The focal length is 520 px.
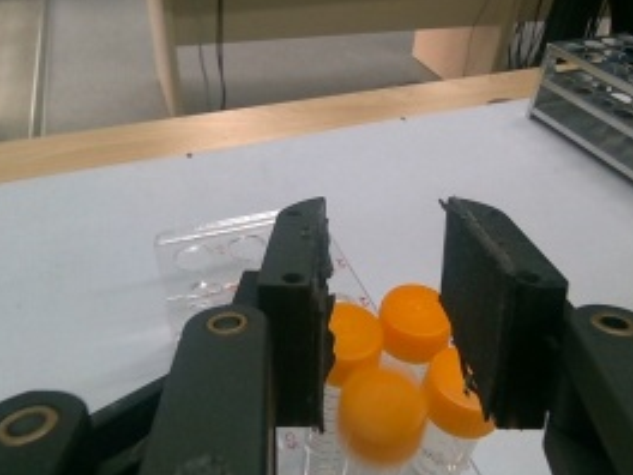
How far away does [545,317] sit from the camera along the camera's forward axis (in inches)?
2.95

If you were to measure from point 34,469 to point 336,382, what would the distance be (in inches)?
3.10

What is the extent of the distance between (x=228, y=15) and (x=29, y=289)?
132.3cm

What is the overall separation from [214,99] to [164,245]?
1647 mm

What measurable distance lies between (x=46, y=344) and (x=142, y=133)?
0.259 meters

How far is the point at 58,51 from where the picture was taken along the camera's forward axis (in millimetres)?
2272

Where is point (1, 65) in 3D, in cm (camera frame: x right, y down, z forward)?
(-127.1, -69.3, 212.5)

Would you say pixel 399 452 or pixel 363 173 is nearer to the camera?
pixel 399 452

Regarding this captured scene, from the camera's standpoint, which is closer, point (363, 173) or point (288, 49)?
point (363, 173)

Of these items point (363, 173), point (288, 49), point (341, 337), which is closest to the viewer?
point (341, 337)

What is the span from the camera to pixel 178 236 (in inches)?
9.44

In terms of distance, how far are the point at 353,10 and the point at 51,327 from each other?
1.488 metres

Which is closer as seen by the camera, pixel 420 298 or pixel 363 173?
pixel 420 298

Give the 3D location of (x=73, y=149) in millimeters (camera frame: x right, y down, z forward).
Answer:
(-211, -76, 457)

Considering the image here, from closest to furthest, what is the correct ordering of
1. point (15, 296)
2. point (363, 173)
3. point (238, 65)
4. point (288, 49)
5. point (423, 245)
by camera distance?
point (15, 296), point (423, 245), point (363, 173), point (238, 65), point (288, 49)

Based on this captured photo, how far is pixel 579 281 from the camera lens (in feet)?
1.082

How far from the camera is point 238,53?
2310 millimetres

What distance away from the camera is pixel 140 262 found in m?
0.326

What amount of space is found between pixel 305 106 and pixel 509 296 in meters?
0.486

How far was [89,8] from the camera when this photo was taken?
107.17 inches

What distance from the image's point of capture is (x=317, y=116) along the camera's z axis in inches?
20.60

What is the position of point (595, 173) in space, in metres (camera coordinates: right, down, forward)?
(0.234, -0.053, 0.426)

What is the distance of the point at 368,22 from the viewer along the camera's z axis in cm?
159.7
